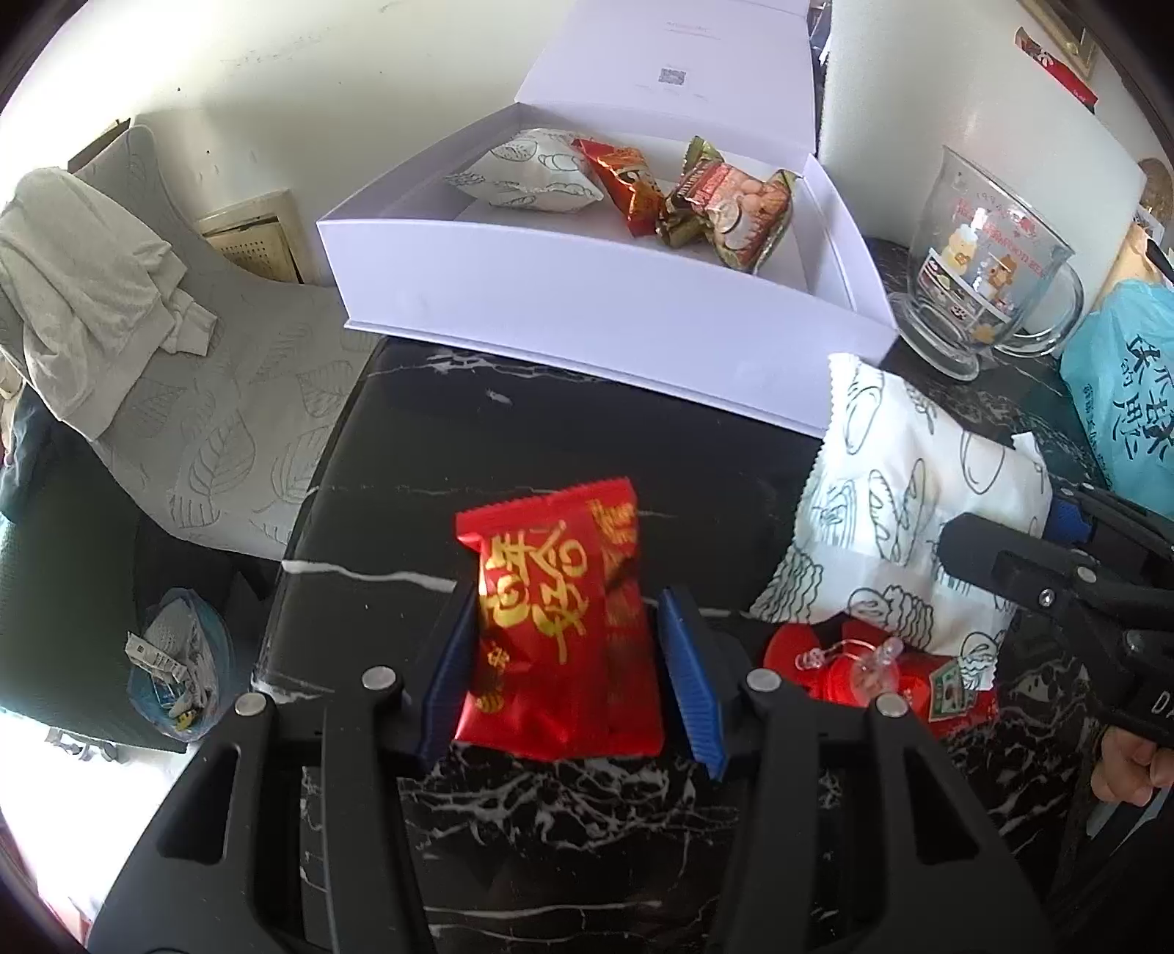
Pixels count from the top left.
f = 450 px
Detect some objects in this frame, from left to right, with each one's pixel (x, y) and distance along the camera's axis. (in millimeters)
- gray patterned chair: [222, 450]; 470 mm
- white cardboard box: [410, 255]; 148 mm
- red snack packet: [565, 668]; 99 mm
- red snack packet: [624, 172]; 212 mm

